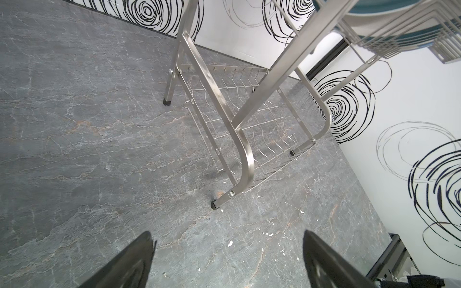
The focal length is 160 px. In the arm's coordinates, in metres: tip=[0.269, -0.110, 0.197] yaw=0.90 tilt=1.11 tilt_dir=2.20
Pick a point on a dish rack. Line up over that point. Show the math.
Dish rack: pixel (245, 159)
Going straight down, the gripper lands at: (164, 251)
Offset right in the picture ≈ 0.051 m
Offset up in the picture ≈ 0.087 m
Picture right, in the arm's axes = (cos(yaw), sin(yaw)) = (cos(0.90), sin(0.90)) = (0.622, 0.783)
Picture up, in the arm's axes = (-sin(yaw), cos(yaw)) = (-0.783, 0.622)
Move = offset right × picture right + offset up × picture up = 0.051 × (0.622, 0.783) + 0.087 × (-0.783, 0.622) = (-0.036, 0.094) m
Target = tip + move = (0.269, -0.110) + (-0.036, 0.094) = (0.233, -0.016) m
Distance to move = √((-0.036)² + 0.094²) = 0.101 m
Lined up before moving (within 0.02 m)? 0.101 ≥ 0.02, so no
